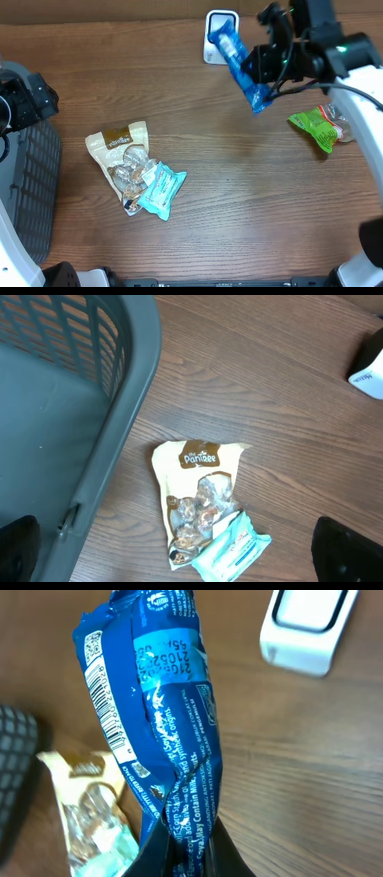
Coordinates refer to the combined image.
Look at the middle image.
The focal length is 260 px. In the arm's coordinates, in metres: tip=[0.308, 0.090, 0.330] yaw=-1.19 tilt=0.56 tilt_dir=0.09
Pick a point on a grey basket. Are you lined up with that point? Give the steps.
Grey basket: pixel (116, 414)
Where the gripper would land: (134, 474)
Gap right in the picture ≈ -0.022 m
Gap up in the picture ≈ 0.052 m
Picture right, in the arm's axes = (cos(yaw), sin(yaw)) = (cos(-1.19), sin(-1.19)) = (0.372, -0.928)
Picture up, in the arm's axes = (-sin(yaw), cos(yaw)) = (0.928, 0.372)
Move = gap right · picture right + gap up · picture up = -0.022 · (0.372, -0.928) + 0.052 · (0.928, 0.372) = (0.040, 0.040) m
Target = tip + move = (0.308, 0.090) + (0.040, 0.040) = (0.348, 0.130) m
Length of the move = √(0.040² + 0.040²) = 0.057 m
Lined up (within 0.02 m)? 0.057 ≥ 0.02, so no
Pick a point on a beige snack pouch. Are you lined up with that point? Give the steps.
Beige snack pouch: pixel (197, 495)
Where the gripper would land: (134, 474)
Gap right in the picture ≈ 0.097 m
Gap up in the picture ≈ -0.030 m
Picture right, in the arm's axes = (cos(yaw), sin(yaw)) = (cos(-1.19), sin(-1.19)) = (0.372, -0.928)
Picture up, in the arm's axes = (-sin(yaw), cos(yaw)) = (0.928, 0.372)
Move = gap right · picture right + gap up · picture up = 0.097 · (0.372, -0.928) + (-0.030) · (0.928, 0.372) = (0.008, -0.101) m
Target = tip + move = (0.308, 0.090) + (0.008, -0.101) = (0.316, -0.011) m
Length of the move = √(0.008² + (-0.101)²) = 0.101 m
Lined up (within 0.02 m)? 0.101 ≥ 0.02, so no
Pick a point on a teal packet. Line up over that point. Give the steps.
Teal packet: pixel (231, 550)
Where the gripper would land: (134, 474)
Gap right in the picture ≈ 0.154 m
Gap up in the picture ≈ -0.118 m
Picture right, in the arm's axes = (cos(yaw), sin(yaw)) = (cos(-1.19), sin(-1.19)) = (0.372, -0.928)
Picture up, in the arm's axes = (-sin(yaw), cos(yaw)) = (0.928, 0.372)
Move = gap right · picture right + gap up · picture up = 0.154 · (0.372, -0.928) + (-0.118) · (0.928, 0.372) = (-0.052, -0.187) m
Target = tip + move = (0.308, 0.090) + (-0.052, -0.187) = (0.256, -0.097) m
Length of the move = √((-0.052)² + (-0.187)²) = 0.194 m
Already lined up (within 0.02 m)? 0.194 ≥ 0.02, so no
